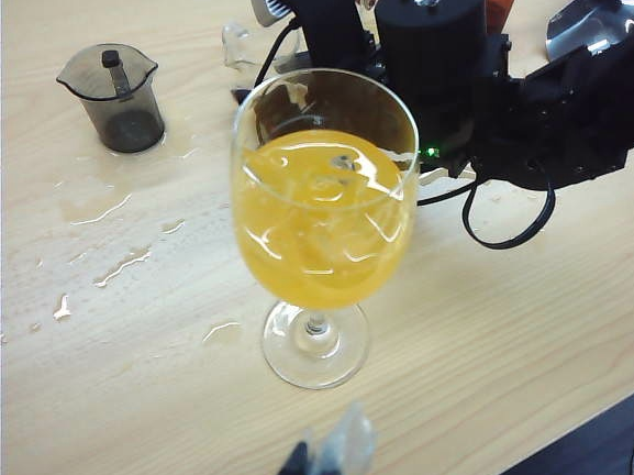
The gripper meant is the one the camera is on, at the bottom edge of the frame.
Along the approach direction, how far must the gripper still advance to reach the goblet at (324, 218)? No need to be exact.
About 9 centimetres along the axis.

